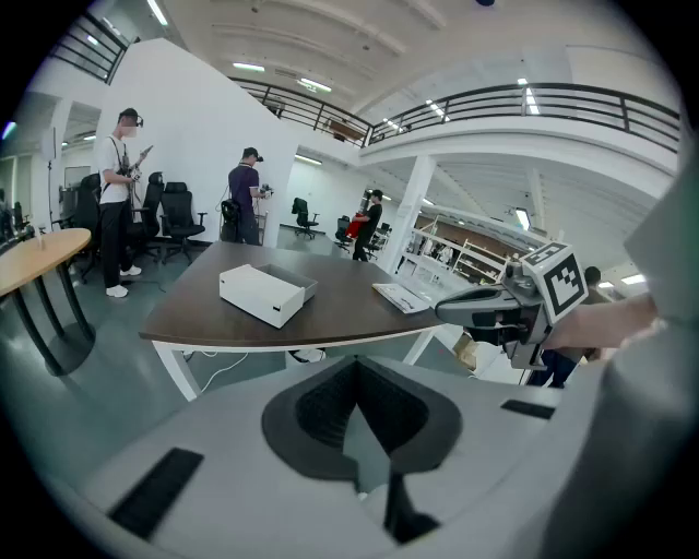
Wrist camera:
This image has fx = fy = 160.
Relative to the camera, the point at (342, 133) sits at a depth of 378.0 cm.
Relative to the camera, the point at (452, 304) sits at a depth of 19.7 cm.
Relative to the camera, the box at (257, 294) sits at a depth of 42.7 cm.
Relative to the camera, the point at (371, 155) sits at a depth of 368.8 cm.
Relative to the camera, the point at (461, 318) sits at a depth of 18.6 cm.
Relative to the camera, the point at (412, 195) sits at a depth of 248.1 cm.
